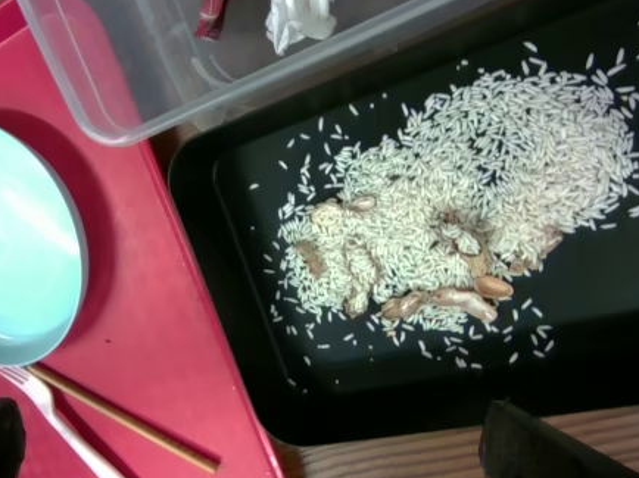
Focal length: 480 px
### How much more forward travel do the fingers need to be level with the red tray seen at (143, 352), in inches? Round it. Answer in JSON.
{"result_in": 8}

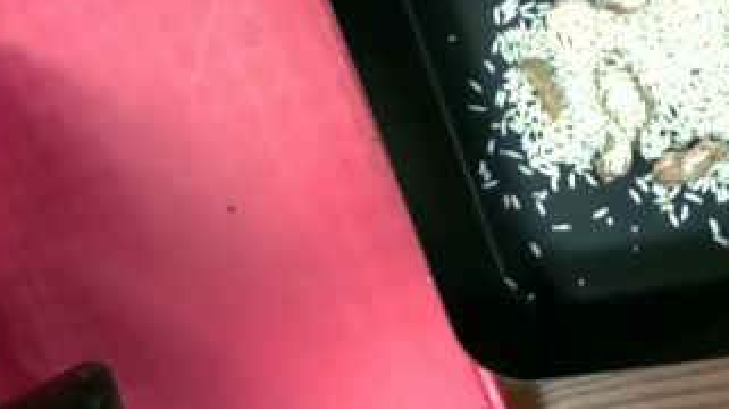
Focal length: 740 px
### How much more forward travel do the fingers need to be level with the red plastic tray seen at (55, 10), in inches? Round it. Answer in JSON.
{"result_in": 10}

